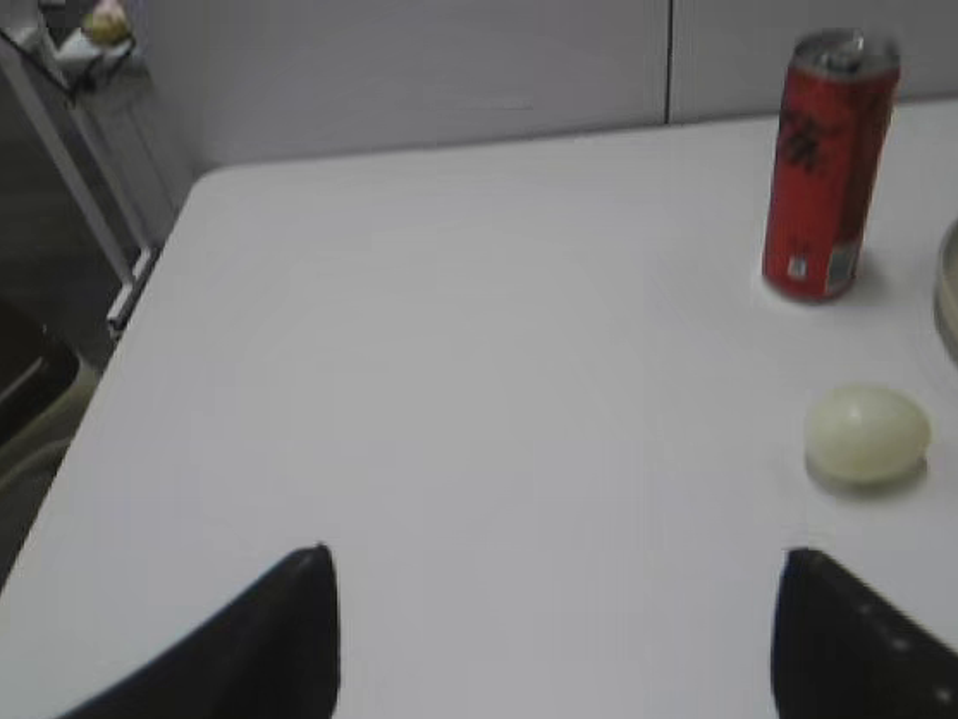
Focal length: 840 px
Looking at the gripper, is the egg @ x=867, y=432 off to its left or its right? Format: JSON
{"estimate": "right"}

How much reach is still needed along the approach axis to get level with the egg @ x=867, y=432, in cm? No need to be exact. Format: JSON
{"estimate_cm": 27}

